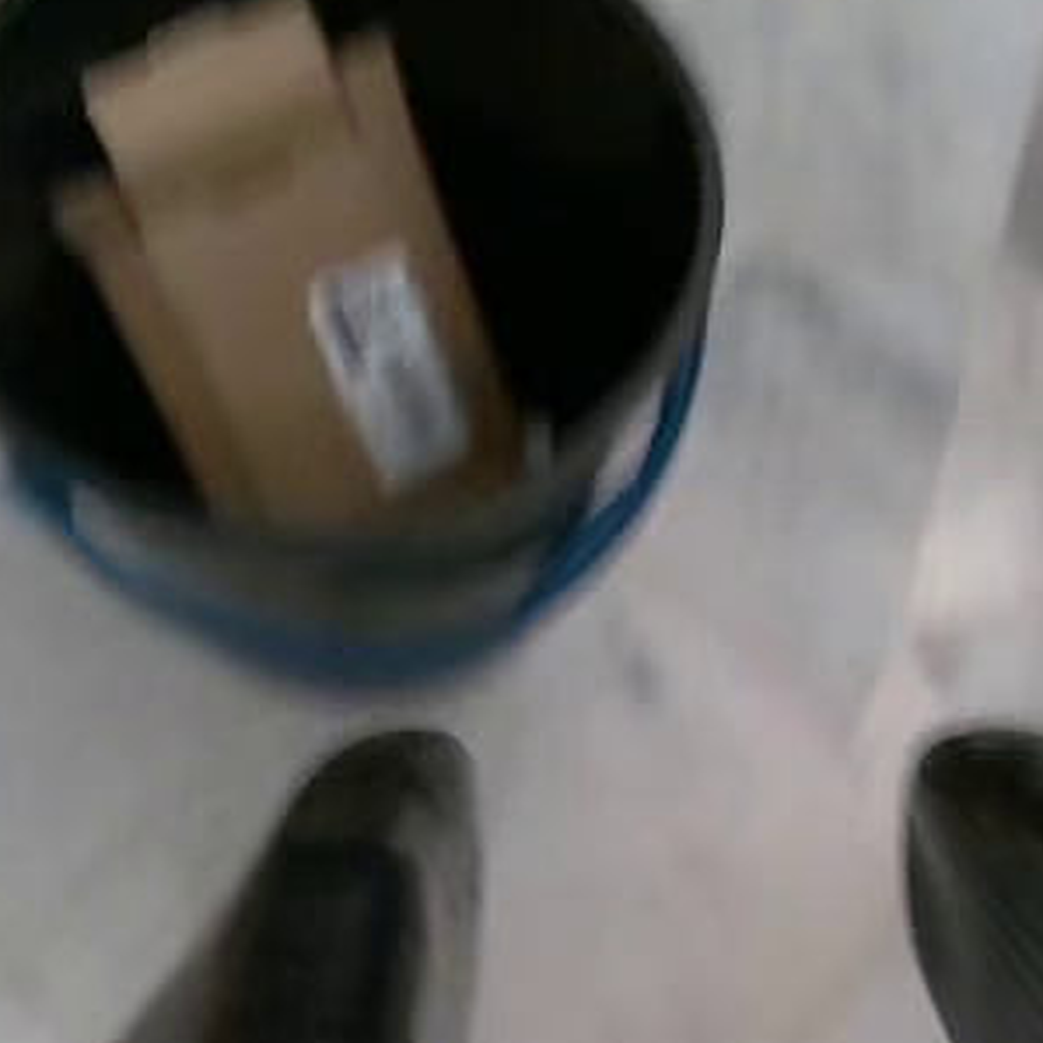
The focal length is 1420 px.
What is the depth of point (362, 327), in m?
0.639
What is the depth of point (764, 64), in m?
0.853
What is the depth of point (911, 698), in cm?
75.6
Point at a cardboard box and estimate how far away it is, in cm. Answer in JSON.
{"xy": [267, 243], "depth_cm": 60.7}
